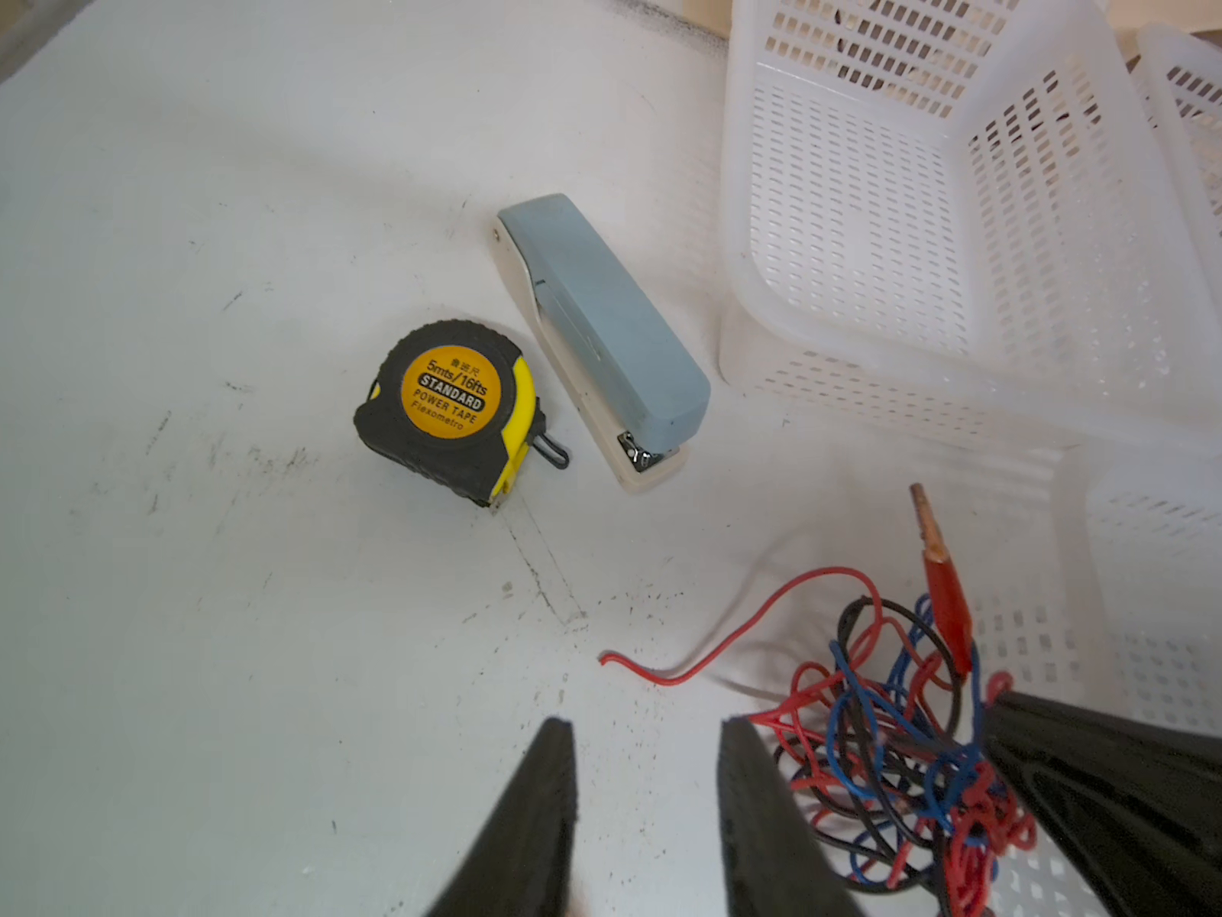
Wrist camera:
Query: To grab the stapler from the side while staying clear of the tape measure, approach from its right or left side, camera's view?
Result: Right
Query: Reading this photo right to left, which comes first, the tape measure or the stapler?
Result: The stapler
